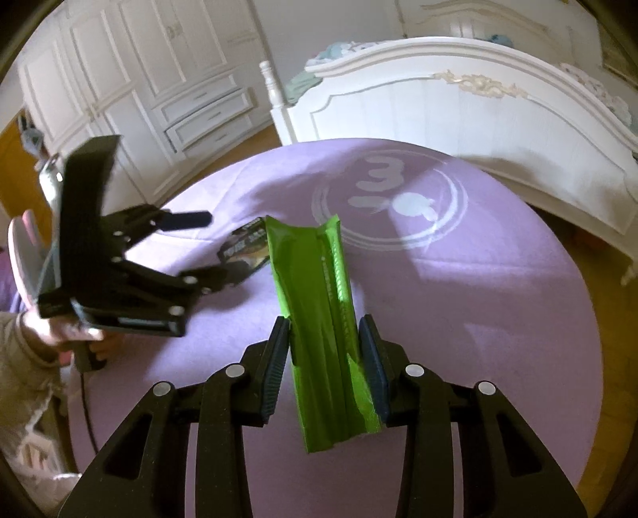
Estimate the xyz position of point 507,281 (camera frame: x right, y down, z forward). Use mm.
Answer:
(129, 11, 135)

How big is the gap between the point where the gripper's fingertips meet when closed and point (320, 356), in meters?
0.01

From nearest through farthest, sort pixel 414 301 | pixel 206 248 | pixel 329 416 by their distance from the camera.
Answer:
pixel 329 416, pixel 414 301, pixel 206 248

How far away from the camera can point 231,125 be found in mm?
1939

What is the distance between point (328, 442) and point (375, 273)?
0.12 m

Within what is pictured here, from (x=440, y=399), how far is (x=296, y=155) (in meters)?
0.33

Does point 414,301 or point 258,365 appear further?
point 414,301

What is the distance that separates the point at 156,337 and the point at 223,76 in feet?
7.87

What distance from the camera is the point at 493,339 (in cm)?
11.8

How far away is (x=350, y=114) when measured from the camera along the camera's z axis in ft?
2.96

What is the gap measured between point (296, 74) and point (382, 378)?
2.96 metres

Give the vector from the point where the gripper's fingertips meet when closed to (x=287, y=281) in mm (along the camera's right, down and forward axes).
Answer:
(-20, -28, 8)

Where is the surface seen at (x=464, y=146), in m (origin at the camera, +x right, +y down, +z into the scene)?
(0.527, -0.443, 0.717)

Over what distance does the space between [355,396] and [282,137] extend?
1337 millimetres

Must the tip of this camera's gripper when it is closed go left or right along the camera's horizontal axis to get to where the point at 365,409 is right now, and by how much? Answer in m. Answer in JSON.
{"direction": "right", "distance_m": 0.021}

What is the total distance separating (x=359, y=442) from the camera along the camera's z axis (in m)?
0.10

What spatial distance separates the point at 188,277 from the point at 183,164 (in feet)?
6.95

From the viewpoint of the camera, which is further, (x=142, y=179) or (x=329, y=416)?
(x=142, y=179)

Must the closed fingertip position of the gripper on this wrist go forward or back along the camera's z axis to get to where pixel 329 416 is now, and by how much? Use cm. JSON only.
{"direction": "back", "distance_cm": 2.3}

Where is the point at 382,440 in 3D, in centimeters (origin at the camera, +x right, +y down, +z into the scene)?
(3.3, 9.1, 10.3)

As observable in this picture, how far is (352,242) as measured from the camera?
201 millimetres

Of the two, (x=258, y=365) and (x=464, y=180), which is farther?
(x=464, y=180)

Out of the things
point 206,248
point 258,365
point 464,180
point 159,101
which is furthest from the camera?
point 159,101

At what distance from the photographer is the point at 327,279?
0.14m

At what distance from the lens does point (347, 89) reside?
2.627 ft

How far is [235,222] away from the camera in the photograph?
26.0 centimetres

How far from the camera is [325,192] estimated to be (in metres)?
0.25
